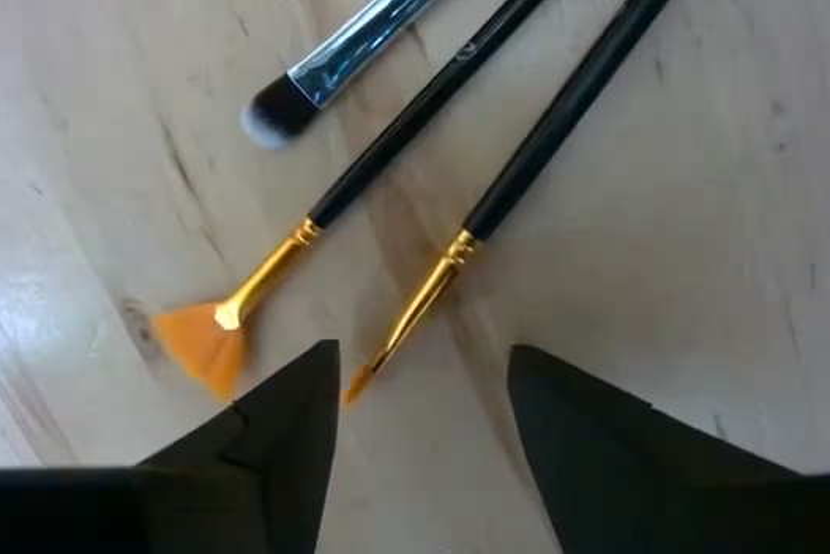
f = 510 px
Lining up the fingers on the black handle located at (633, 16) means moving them 2.9 cm to the right and 6.6 cm up.
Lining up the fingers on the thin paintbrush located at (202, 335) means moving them 4.6 cm to the left and 0.9 cm up.
